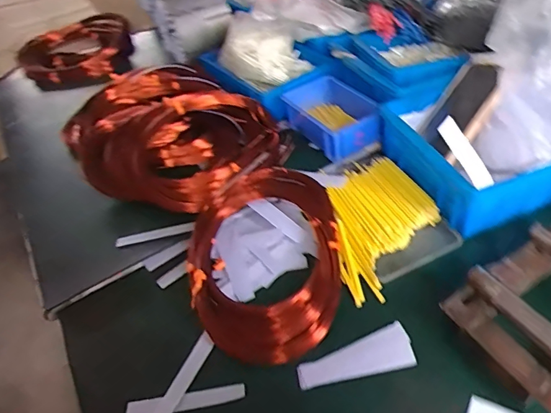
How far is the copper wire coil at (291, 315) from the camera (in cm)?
50.5
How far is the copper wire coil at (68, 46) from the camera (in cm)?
93.5
